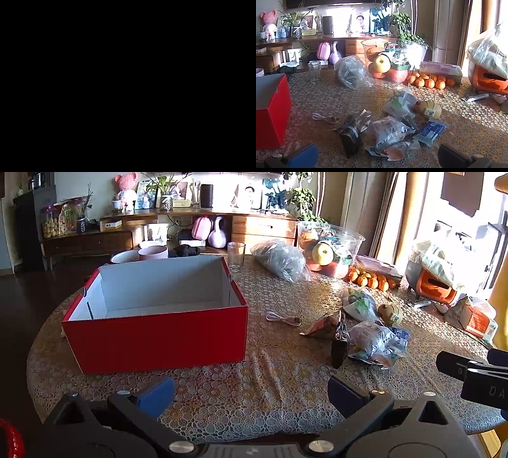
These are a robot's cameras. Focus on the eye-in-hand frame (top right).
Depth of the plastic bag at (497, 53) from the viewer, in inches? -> 21.9 inches
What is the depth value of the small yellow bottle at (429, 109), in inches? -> 18.5 inches
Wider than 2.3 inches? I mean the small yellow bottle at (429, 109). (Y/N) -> N
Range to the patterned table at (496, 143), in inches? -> 15.8 inches
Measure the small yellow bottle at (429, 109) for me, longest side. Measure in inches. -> 3.0 inches
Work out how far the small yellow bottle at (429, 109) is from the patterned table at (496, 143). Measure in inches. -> 7.8 inches
